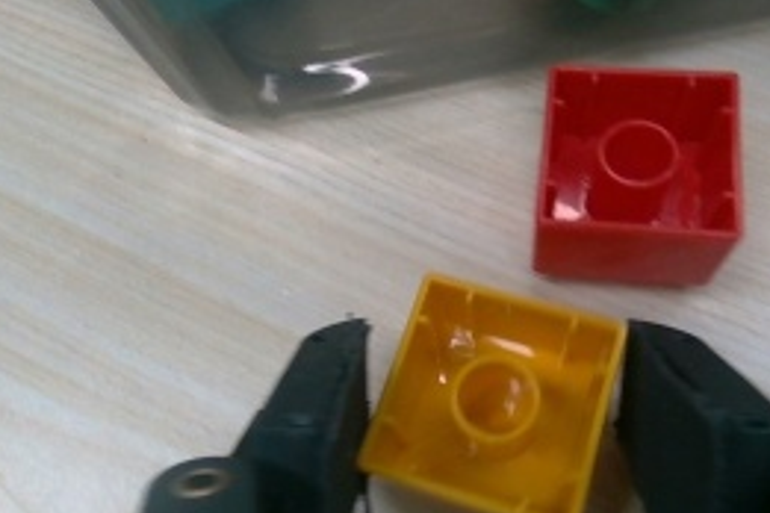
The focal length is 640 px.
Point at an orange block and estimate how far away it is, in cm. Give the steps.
Location: (482, 437)
Opposite edges: (389, 378), (600, 432)
Size in the image = sqrt((600 - 389)^2 + (432 - 378)^2) = 218 px
Real size ≈ 2.8 cm
Distance from the camera = focal length * real size / size in the image = 640 * 2.8 / 218 = 8.2 cm
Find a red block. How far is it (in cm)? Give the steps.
Location: (638, 184)
Opposite edges: (636, 281), (643, 71)
Size in the image = sqrt((643 - 636)^2 + (281 - 71)^2) = 210 px
Real size ≈ 3.6 cm
Distance from the camera = focal length * real size / size in the image = 640 * 3.6 / 210 = 11.0 cm
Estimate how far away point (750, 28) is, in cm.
13.9
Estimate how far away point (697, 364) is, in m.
0.081
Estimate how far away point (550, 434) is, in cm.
8.6
